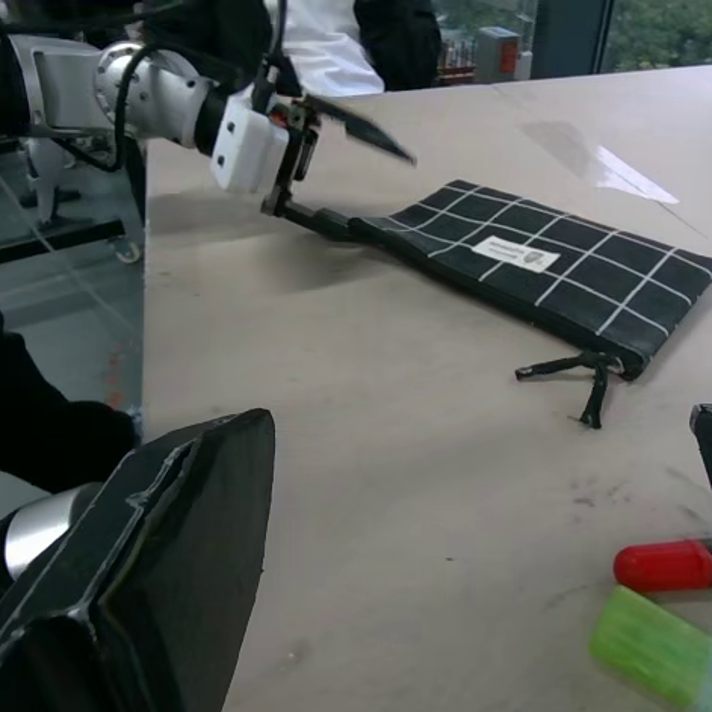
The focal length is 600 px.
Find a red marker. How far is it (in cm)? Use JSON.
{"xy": [691, 563], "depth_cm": 21.1}
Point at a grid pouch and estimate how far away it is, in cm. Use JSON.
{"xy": [611, 290], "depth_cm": 35.0}
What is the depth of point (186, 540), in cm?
6.6
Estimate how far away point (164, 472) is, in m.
0.07
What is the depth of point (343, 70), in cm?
88.5
